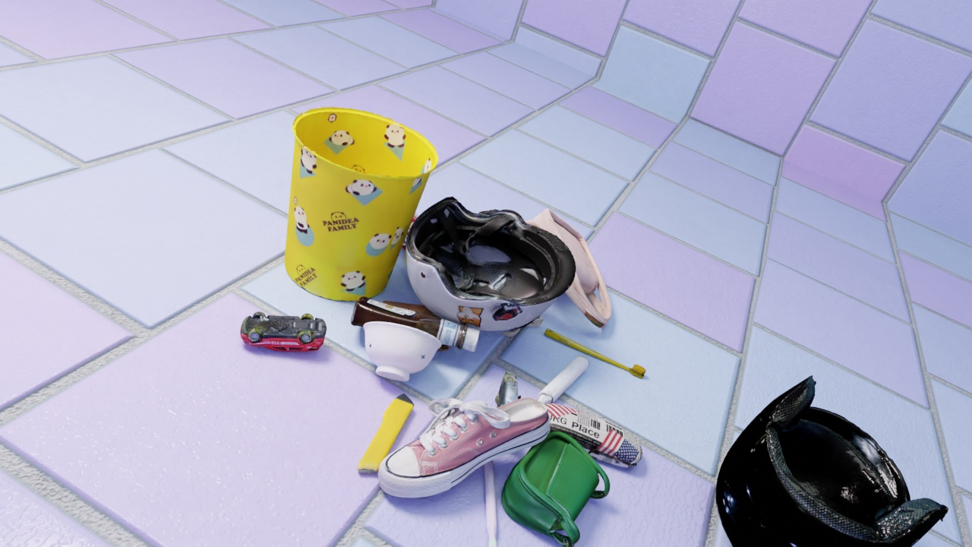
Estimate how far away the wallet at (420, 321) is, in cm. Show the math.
Edge pixels: (384, 301), (451, 347)
True size parallel to the image plane ≈ 13.3 cm
Size in pixels = √((451 − 384)² + (347 − 301)²) = 81 px
Focal length ≈ 700 px
Depth = focal length × true size / size in pixels = 700 × 13.3 / 81 = 114.9 cm
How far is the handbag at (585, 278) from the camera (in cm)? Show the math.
Edge pixels: (544, 210), (606, 325)
True size parallel to the image plane ≈ 25.0 cm
Size in pixels = √((606 − 544)² + (325 − 210)²) = 131 px
Depth = focal length × true size / size in pixels = 700 × 25.0 / 131 = 133.6 cm
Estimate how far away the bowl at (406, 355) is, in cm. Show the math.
Edge pixels: (364, 344), (441, 344)
True size parallel to the image plane ≈ 11.3 cm
Size in pixels = 441 − 364 = 77 px
Depth = focal length × true size / size in pixels = 700 × 11.3 / 77 = 102.7 cm
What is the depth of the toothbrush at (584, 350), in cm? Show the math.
Edge pixels: (544, 330), (645, 374)
True size parallel to the image plane ≈ 19.5 cm
Size in pixels = √((645 − 544)² + (374 − 330)²) = 110 px
Depth = focal length × true size / size in pixels = 700 × 19.5 / 110 = 124.1 cm
